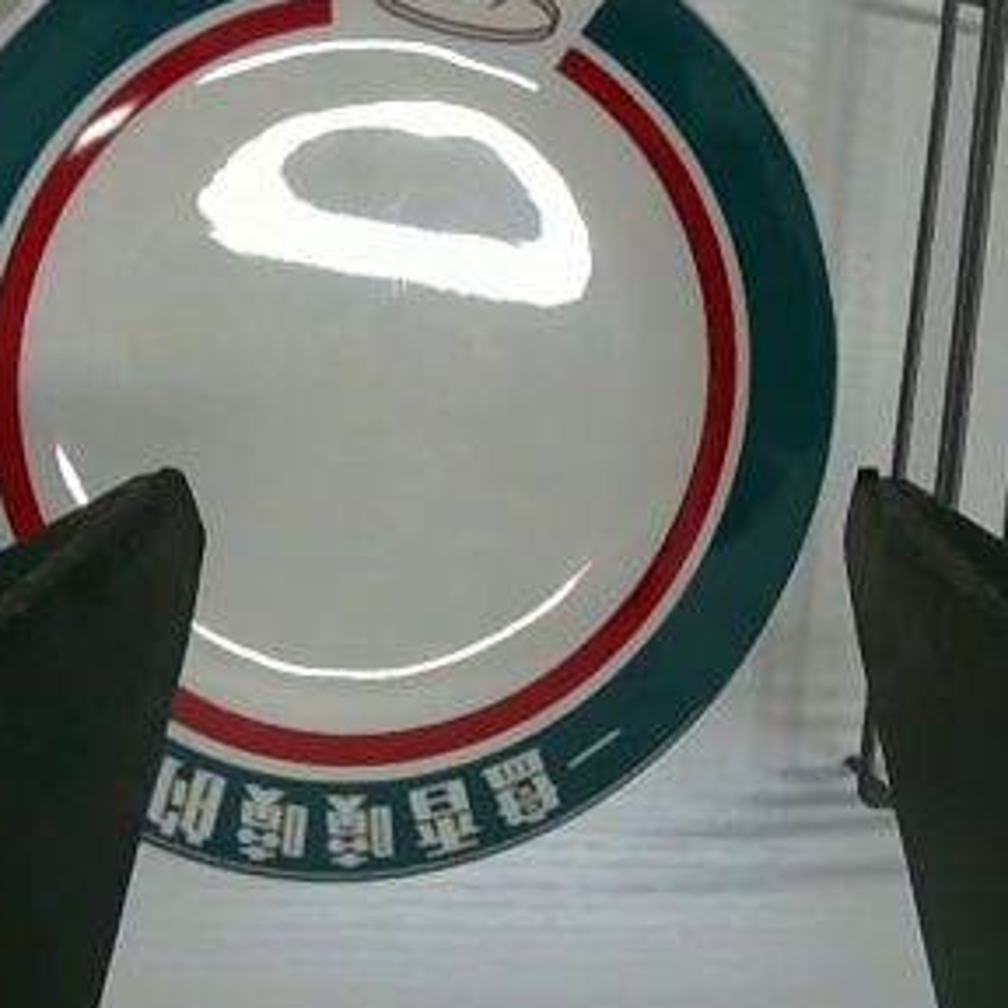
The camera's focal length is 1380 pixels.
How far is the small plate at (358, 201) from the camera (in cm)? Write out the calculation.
Real size ≈ 19.9 cm
Edge pixels: (26, 12), (697, 712)
Size in the image = √((697 − 26)² + (712 − 12)²) = 970 px
Distance = focal length × real size ÷ size in the image = 1380 × 19.9 ÷ 970 = 28.3 cm
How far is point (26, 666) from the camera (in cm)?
10.3
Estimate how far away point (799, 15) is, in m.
0.33
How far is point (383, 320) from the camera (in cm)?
29.0
